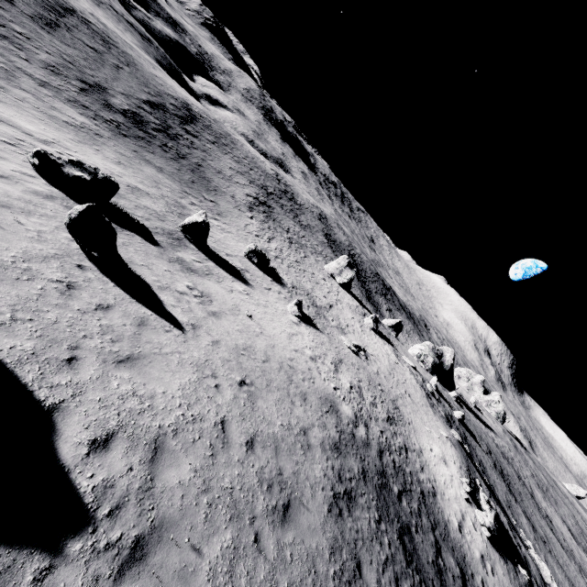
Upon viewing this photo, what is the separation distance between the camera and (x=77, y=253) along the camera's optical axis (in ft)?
32.5

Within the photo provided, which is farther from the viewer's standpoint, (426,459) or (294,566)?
(426,459)

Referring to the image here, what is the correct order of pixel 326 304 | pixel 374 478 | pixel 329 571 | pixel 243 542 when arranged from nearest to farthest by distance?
1. pixel 243 542
2. pixel 329 571
3. pixel 374 478
4. pixel 326 304

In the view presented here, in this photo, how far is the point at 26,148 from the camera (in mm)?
14508

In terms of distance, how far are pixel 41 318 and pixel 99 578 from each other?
5291mm

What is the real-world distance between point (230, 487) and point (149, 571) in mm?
2430

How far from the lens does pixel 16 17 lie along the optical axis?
27.3 meters

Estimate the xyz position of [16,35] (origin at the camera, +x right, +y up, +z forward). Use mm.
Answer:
(-24026, 22432, 25500)

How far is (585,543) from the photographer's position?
205 feet

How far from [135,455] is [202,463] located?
1628mm

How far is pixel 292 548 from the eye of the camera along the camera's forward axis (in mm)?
7281

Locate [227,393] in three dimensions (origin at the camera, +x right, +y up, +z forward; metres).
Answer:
(-2.14, -3.28, 9.59)

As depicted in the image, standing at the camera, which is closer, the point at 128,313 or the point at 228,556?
the point at 228,556

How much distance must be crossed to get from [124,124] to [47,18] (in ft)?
49.0

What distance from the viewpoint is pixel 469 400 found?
7700cm

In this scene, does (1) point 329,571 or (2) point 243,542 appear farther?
(1) point 329,571

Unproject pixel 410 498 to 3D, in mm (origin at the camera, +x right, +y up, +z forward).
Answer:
(5865, -10280, 14719)

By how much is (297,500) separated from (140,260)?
437 inches

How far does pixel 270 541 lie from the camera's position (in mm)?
6941

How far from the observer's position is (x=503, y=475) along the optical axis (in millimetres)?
43906

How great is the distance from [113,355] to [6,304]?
2.40 m

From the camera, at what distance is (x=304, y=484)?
9242 millimetres

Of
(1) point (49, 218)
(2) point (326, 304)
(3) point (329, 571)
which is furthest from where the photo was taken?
(2) point (326, 304)
